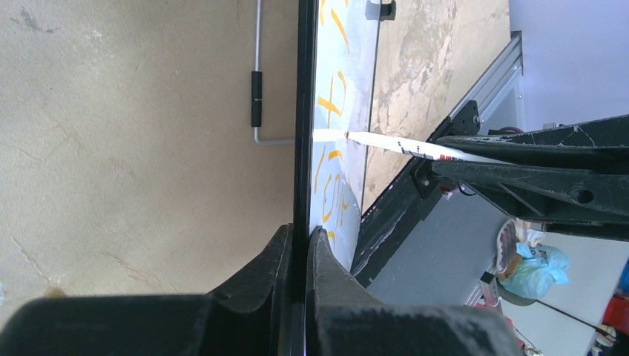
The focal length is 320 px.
(1) depth from camera for the thin metal rod located at [257, 89]
(1) 0.515 m
(2) 0.845 m
(3) 0.314 m
Solution: 3
(2) Now determine: point [598, 277] or point [450, 254], which is farther from the camera?
(1) point [598, 277]
(2) point [450, 254]
Solution: 1
(3) Depth of point [448, 35] from the viewer?
(1) 0.281 m
(2) 0.861 m
(3) 1.508 m
(4) 0.492 m
Solution: 4
(4) What's the z-distance of point [343, 130] from the camera?
(1) 0.396 m
(2) 0.272 m
(3) 0.187 m
(4) 0.577 m
Solution: 3
